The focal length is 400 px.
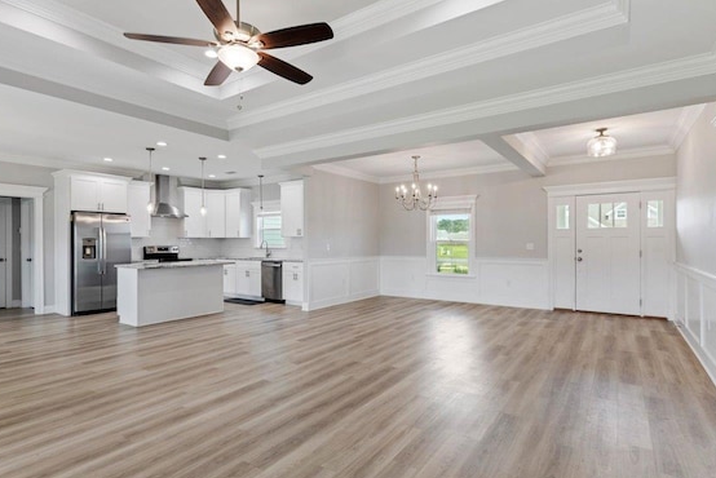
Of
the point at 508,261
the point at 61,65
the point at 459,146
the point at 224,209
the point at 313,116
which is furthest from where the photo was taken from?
the point at 224,209

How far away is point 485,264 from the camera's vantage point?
7907mm

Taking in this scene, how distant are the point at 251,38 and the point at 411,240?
6.86 m

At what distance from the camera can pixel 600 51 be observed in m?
3.02

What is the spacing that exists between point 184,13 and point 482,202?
250 inches

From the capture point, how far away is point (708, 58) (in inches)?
123

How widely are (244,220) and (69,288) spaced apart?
3.55m

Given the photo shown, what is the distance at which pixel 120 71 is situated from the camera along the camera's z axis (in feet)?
11.5

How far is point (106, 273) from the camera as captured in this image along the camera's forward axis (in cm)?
717

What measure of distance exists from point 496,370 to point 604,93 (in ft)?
8.81

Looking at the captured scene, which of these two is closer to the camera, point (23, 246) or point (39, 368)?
point (39, 368)

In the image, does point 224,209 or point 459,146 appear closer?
point 459,146

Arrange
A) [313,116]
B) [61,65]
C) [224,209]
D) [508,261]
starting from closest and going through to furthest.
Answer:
1. [61,65]
2. [313,116]
3. [508,261]
4. [224,209]

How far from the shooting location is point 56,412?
285 cm

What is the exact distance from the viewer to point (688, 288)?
16.6 feet

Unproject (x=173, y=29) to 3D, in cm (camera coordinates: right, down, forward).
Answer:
(-145, -165, 312)

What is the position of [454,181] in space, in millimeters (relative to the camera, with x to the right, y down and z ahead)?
(2001, -1193, 8281)

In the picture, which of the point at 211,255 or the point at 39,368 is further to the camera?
the point at 211,255

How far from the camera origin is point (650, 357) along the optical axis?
14.2 ft

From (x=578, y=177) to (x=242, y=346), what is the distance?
619cm

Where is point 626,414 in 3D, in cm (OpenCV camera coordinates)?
(195, 128, 289)

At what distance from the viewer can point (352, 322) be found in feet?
20.2

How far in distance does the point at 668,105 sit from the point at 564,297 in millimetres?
4448
